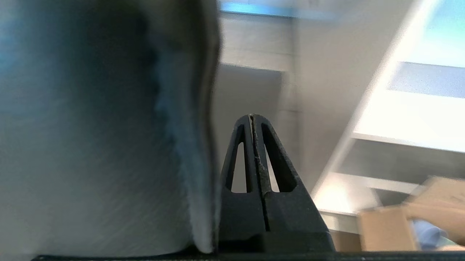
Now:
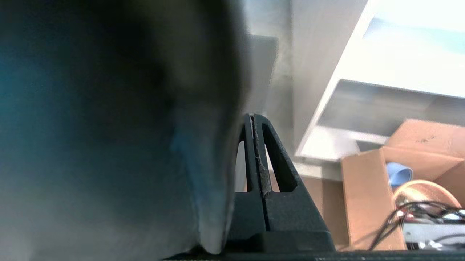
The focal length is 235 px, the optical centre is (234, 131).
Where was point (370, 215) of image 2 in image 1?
out of view
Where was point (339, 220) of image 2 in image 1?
out of view
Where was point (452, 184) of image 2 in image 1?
out of view
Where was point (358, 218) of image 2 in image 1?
out of view
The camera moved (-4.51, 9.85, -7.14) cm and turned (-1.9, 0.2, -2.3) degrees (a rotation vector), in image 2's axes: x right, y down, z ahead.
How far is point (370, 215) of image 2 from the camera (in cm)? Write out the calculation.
Same point in image 1: out of view, so can't triangulate
Estimated depth ≈ 68.4 cm
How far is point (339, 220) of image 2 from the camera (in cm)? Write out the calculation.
Same point in image 1: out of view, so can't triangulate
Estimated depth ≈ 78.6 cm
